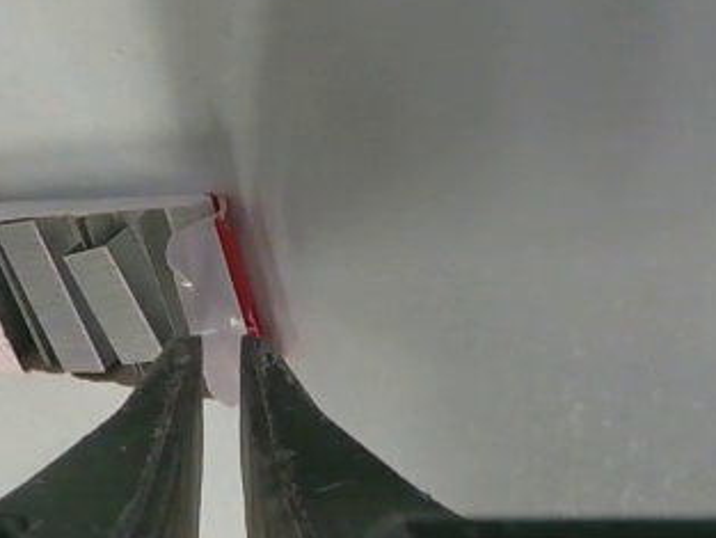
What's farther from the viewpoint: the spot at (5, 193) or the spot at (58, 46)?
Farther: the spot at (5, 193)

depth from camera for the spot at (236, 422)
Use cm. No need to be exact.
18 cm or so.

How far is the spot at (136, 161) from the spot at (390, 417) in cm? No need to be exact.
They're about 6 cm apart.

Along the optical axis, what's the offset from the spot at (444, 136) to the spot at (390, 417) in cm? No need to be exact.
About 3 cm further away.

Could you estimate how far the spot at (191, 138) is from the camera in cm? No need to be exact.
Looks like 15 cm.

